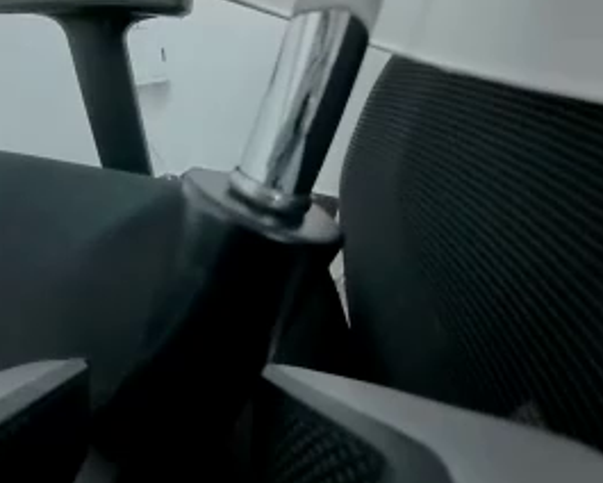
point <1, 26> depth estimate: 0.523 metres
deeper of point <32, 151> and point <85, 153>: point <85, 153>
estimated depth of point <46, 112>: 0.718 metres
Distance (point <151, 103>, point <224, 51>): 0.306 metres
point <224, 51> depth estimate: 0.962 metres
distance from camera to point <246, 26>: 0.909 metres
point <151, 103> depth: 1.013 metres
